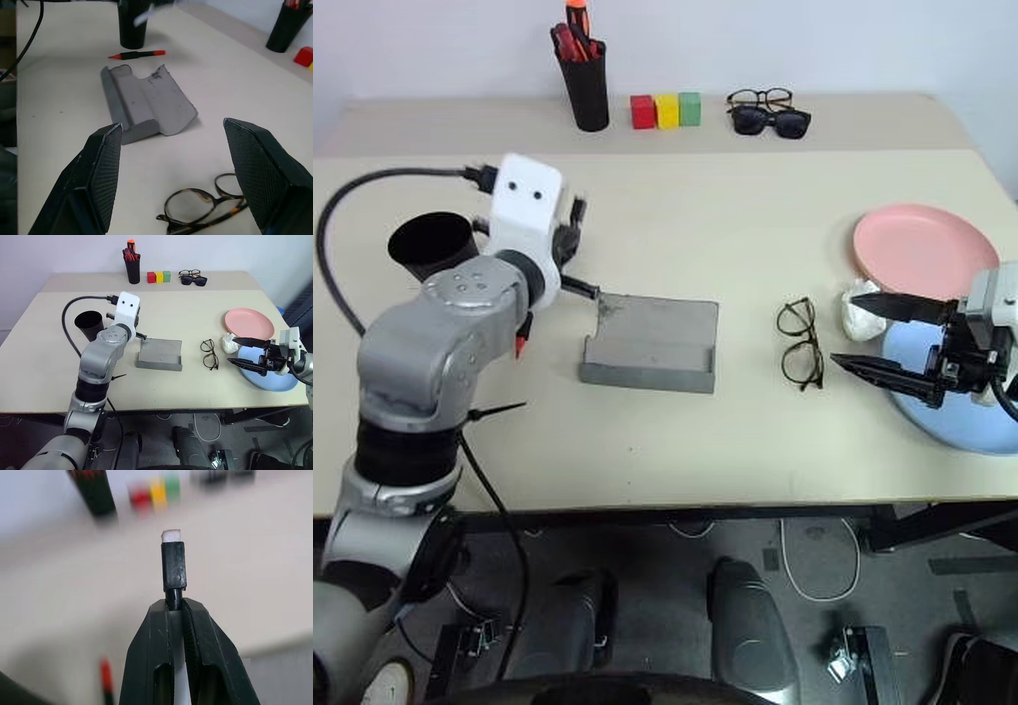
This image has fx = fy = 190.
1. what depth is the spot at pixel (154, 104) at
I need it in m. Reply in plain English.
0.326 metres.
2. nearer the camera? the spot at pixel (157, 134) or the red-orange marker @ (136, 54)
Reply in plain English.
The spot at pixel (157, 134) is closest.
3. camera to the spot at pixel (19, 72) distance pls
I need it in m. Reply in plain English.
It's roughly 0.352 metres from the lens.
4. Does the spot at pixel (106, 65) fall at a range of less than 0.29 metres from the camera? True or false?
False.
